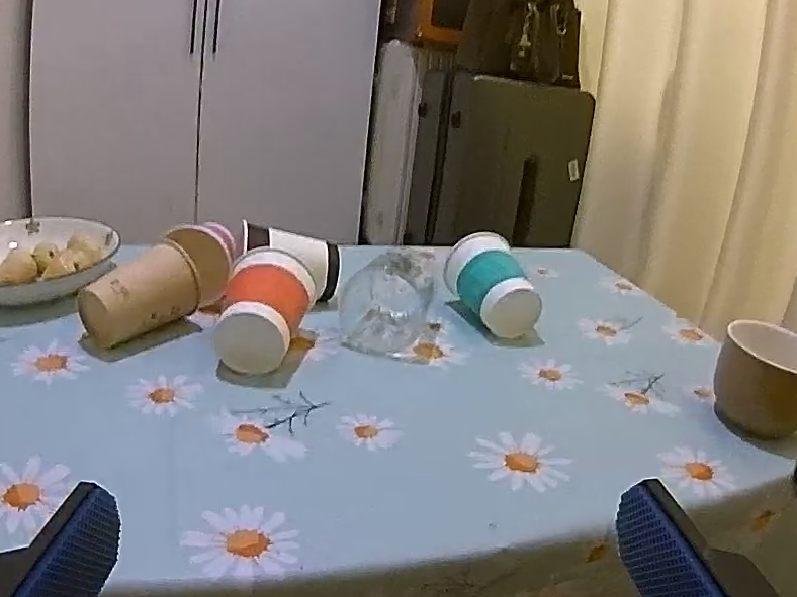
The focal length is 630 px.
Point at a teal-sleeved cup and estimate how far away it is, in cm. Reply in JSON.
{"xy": [492, 286], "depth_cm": 55.1}
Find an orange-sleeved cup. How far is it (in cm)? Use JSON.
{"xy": [266, 306], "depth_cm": 44.7}
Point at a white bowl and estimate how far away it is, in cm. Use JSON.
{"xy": [26, 259], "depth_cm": 53.5}
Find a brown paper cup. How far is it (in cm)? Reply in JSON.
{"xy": [143, 301], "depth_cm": 46.7}
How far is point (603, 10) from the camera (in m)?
1.387
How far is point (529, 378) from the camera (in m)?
0.498
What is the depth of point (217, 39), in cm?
159.7
